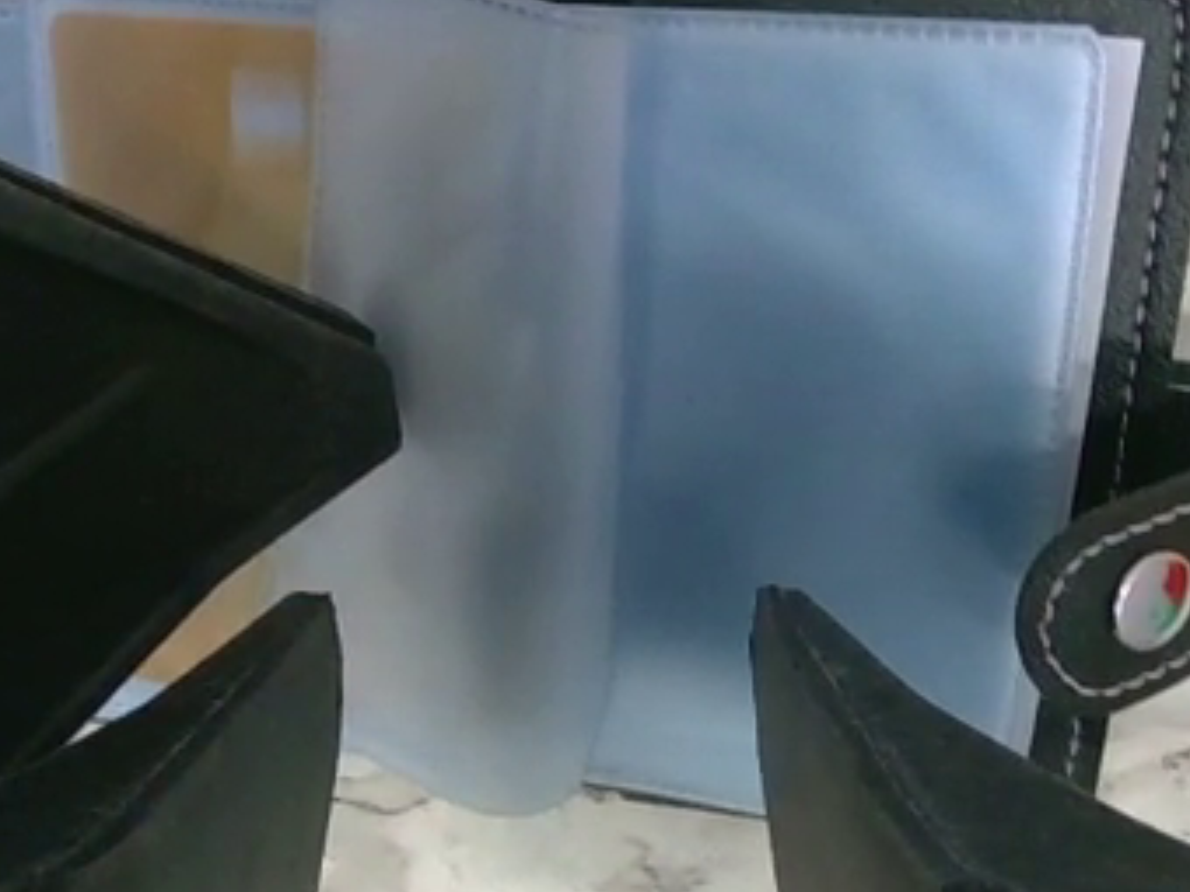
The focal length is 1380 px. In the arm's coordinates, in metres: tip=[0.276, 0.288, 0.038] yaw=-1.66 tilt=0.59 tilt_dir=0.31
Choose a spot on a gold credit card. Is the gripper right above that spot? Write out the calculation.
Gold credit card: at (180, 113)
Spot straight below the gripper: (570, 581)
Gap right in the image ≈ -0.044 m
Gap up in the image ≈ 0.053 m
Image right, in the arm's axes = (cos(yaw), sin(yaw)) = (cos(-1.66), sin(-1.66)) = (-0.089, -0.996)
Image up, in the arm's axes = (-sin(yaw), cos(yaw)) = (0.996, -0.089)
Move = gap right × image right + gap up × image up = -0.044 × (-0.089, -0.996) + 0.053 × (0.996, -0.089) = (0.057, 0.039) m
New position = tip + move = (0.276, 0.288) + (0.057, 0.039) = (0.333, 0.327) m
Distance to move = √(0.057² + 0.039²) = 0.069 m
Lined up (within 0.02 m)? 0.069 ≥ 0.02, so no
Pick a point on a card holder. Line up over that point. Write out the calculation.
Card holder: at (754, 264)
Spot straight below the gripper: (570, 581)
Gap right in the image ≈ 0.021 m
Gap up in the image ≈ 0.039 m
Image right, in the arm's axes = (cos(yaw), sin(yaw)) = (cos(-1.66), sin(-1.66)) = (-0.089, -0.996)
Image up, in the arm's axes = (-sin(yaw), cos(yaw)) = (0.996, -0.089)
Move = gap right × image right + gap up × image up = 0.021 × (-0.089, -0.996) + 0.039 × (0.996, -0.089) = (0.037, -0.024) m
New position = tip + move = (0.276, 0.288) + (0.037, -0.024) = (0.313, 0.264) m
Distance to move = √(0.037² + (-0.024)²) = 0.044 m
Already lined up (within 0.02 m)? 0.044 ≥ 0.02, so no
